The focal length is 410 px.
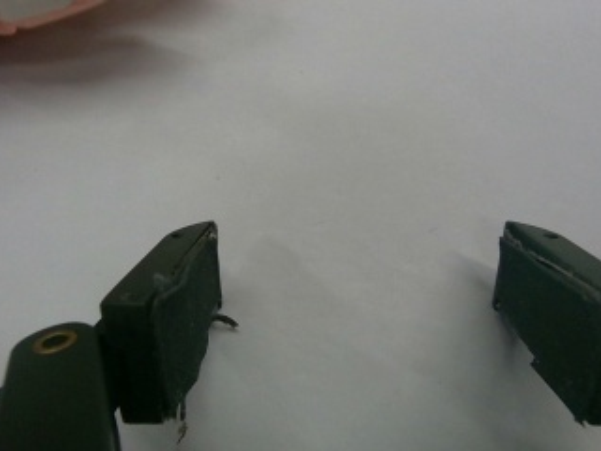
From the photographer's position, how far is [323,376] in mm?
104

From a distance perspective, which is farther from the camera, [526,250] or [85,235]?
[85,235]

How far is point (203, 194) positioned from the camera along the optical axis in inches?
5.21

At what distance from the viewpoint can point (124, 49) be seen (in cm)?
16.6

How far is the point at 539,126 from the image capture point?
14.3 cm

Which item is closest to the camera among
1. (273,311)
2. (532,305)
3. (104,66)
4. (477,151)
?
(532,305)

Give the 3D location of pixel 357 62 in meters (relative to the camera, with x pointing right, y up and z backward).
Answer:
(0.023, 0.064, -0.160)

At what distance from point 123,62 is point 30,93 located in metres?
0.034

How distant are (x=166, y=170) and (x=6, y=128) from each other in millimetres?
61

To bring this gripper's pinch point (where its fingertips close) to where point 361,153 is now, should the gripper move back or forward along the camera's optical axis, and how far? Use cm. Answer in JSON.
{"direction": "forward", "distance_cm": 2.7}

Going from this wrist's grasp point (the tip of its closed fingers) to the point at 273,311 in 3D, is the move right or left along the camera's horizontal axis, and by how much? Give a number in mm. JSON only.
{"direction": "left", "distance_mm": 23}

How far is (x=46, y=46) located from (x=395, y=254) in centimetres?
16.0

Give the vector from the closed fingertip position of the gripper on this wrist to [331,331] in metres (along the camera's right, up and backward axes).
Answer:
(-0.007, -0.022, 0.002)

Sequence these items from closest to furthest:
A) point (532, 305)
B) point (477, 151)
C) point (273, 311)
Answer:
point (532, 305) < point (273, 311) < point (477, 151)

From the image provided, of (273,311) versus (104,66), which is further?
(104,66)

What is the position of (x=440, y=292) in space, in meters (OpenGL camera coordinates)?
(0.040, -0.019, -0.114)

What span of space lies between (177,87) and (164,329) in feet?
0.378

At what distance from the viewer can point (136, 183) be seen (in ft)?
0.444

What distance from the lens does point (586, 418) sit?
6.4 cm

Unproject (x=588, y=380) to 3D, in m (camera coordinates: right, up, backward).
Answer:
(0.047, -0.025, -0.063)

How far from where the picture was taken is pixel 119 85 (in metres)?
0.157

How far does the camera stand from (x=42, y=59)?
16.4 centimetres

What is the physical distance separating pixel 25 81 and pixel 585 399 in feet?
0.642

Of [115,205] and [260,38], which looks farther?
[260,38]

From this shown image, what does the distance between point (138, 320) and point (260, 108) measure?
0.341ft

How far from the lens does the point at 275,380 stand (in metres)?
0.104

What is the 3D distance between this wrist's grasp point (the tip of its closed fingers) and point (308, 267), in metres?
0.016
